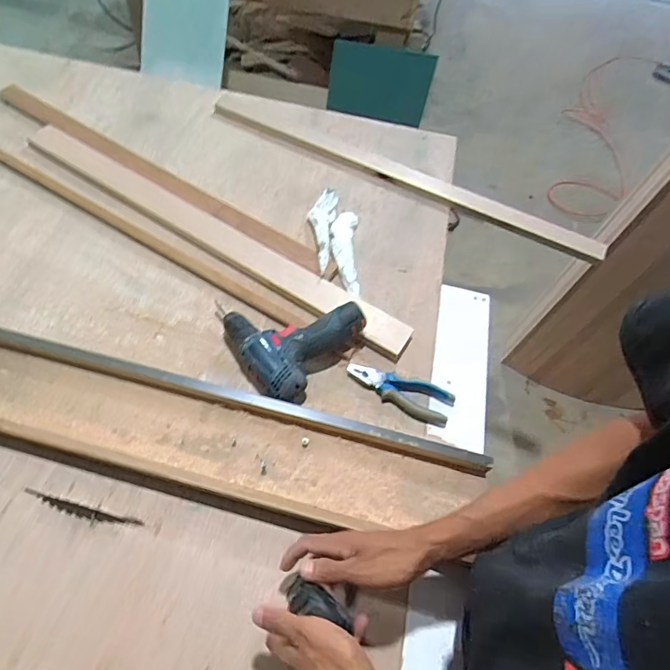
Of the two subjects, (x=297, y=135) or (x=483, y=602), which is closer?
(x=483, y=602)

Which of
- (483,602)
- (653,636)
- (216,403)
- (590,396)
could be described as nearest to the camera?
(653,636)

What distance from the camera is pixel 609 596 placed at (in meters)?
0.259

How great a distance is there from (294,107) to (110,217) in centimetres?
47.5

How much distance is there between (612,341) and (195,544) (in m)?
1.360

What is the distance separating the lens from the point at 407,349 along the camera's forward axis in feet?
2.442

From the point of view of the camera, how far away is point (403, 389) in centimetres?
70.4

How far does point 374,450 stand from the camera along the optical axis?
0.644 metres

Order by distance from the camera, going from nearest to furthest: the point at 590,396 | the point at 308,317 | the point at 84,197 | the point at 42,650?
the point at 42,650 < the point at 308,317 < the point at 84,197 < the point at 590,396

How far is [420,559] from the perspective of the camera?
0.464 meters

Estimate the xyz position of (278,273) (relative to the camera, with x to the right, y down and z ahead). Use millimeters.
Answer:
(-97, -102, 782)

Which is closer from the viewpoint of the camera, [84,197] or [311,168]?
[84,197]

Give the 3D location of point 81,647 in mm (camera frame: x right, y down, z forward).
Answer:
(-282, 347, 489)

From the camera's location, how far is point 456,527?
47.2 cm

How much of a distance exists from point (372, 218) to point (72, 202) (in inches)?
21.79

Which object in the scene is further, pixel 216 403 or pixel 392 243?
pixel 392 243

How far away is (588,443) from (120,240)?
75.5cm

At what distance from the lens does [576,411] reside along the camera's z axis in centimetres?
159.1

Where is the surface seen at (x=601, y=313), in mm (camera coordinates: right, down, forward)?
(752, -61, 1407)

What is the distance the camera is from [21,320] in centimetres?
68.7

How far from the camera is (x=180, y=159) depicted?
92.8 cm

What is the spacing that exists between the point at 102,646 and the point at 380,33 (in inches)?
75.76

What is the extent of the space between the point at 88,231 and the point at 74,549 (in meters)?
0.532
